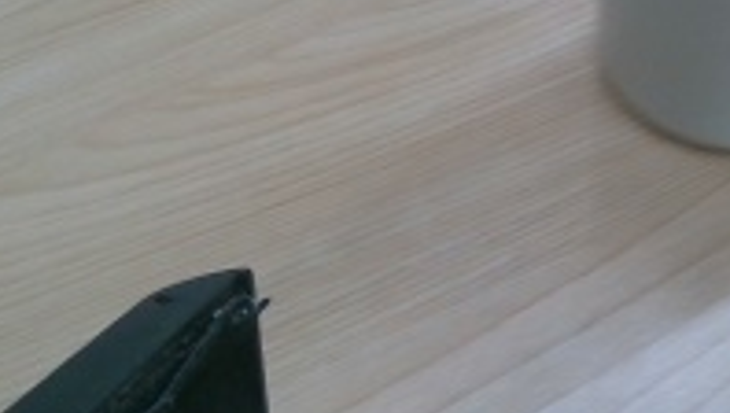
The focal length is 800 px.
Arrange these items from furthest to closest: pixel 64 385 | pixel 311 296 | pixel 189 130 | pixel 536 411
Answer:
pixel 189 130
pixel 311 296
pixel 536 411
pixel 64 385

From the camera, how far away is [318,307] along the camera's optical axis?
189mm

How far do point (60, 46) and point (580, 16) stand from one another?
0.148 metres

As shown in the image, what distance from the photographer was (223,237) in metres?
0.205

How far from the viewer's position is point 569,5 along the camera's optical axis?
8.82 inches

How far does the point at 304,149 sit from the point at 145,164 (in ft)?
0.135

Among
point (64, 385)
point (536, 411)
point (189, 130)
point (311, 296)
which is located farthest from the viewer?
point (189, 130)

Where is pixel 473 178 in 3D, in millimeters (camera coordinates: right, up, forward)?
(28, 7, 199)

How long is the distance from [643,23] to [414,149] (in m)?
0.065

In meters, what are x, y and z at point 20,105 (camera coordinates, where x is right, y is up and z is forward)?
(-0.092, 0.027, 0.242)

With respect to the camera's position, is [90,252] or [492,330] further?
[90,252]

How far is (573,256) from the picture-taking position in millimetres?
182

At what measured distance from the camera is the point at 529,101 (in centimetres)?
20.8

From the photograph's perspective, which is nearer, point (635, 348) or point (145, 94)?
point (635, 348)

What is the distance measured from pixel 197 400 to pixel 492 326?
0.105 meters

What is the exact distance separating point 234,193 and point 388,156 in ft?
0.130

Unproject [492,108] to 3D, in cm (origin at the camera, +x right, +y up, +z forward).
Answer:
(3.4, 2.6, 21.0)

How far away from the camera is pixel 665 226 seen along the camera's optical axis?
7.12 inches

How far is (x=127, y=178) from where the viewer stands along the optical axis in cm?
22.0

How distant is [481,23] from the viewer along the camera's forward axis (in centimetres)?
22.6

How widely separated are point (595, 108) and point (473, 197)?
1.61 inches

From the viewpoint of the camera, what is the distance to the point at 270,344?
0.611 feet

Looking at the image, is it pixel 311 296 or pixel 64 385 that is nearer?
pixel 64 385
